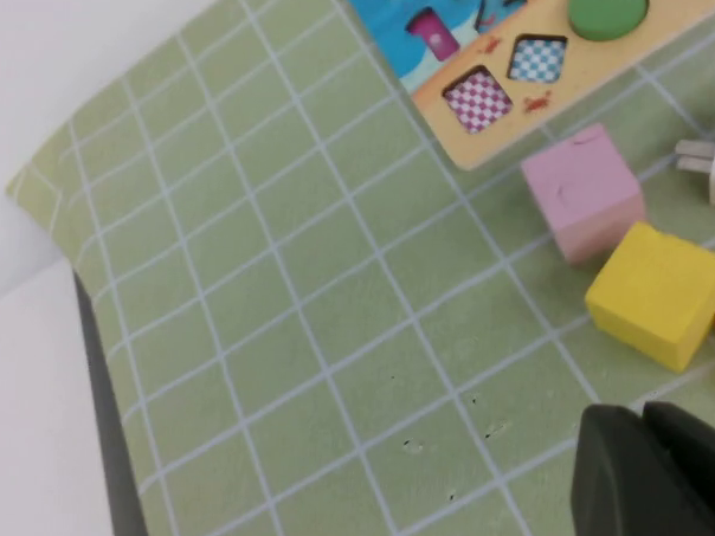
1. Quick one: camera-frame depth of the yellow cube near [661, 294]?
25.7cm
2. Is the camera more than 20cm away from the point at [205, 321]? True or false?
true
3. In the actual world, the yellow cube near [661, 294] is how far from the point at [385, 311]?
12.9cm
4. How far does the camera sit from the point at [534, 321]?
31.1cm
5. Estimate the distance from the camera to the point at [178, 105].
47.5cm
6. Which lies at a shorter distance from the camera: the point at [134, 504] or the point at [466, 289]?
the point at [466, 289]
